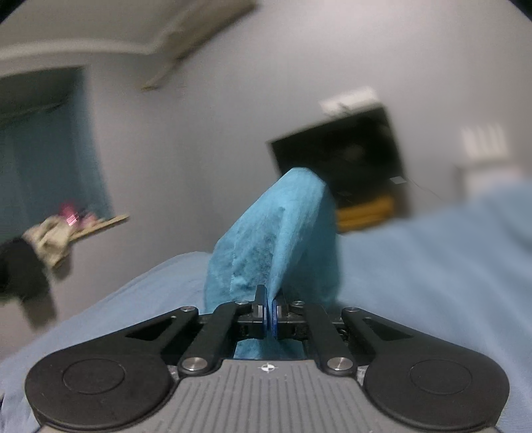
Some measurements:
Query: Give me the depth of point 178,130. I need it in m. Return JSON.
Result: {"value_m": 2.17}
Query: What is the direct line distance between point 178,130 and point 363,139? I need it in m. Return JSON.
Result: {"value_m": 1.76}
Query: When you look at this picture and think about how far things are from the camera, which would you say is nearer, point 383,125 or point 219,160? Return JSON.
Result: {"value": "point 383,125"}
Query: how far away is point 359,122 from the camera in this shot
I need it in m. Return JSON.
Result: {"value_m": 1.19}
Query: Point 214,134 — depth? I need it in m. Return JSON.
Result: {"value_m": 1.95}
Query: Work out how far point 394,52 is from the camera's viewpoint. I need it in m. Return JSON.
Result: {"value_m": 1.05}
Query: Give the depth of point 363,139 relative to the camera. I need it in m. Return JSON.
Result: {"value_m": 1.21}
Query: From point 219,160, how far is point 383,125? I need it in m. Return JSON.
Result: {"value_m": 1.35}
